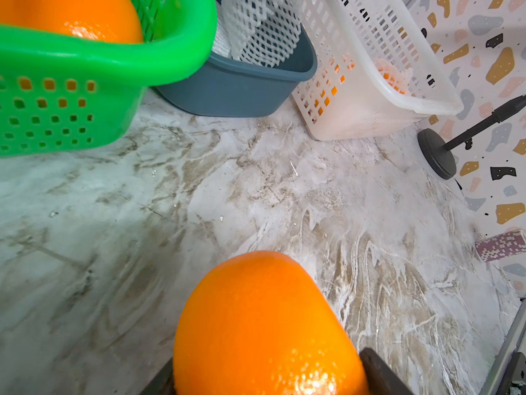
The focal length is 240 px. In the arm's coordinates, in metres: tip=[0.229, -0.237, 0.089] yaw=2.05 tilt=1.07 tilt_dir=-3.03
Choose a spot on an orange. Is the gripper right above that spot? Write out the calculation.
Orange: pixel (267, 345)
Where the gripper would land: (272, 362)
Offset right in the image ≈ -0.019 m
Offset up in the image ≈ 0.004 m
Image right, in the arm's axes = (cos(yaw), sin(yaw)) = (cos(2.05), sin(2.05)) = (-0.461, 0.887)
Image up, in the arm's axes = (-sin(yaw), cos(yaw)) = (-0.887, -0.461)
Move = offset right × image right + offset up × image up = -0.019 × (-0.461, 0.887) + 0.004 × (-0.887, -0.461) = (0.005, -0.019) m
Goal = tip + move = (0.229, -0.237) + (0.005, -0.019) = (0.234, -0.256) m
Length of the move = √(0.005² + (-0.019)²) = 0.01965 m
Lined up (within 0.02 m)? 0.01965 < 0.02, so yes
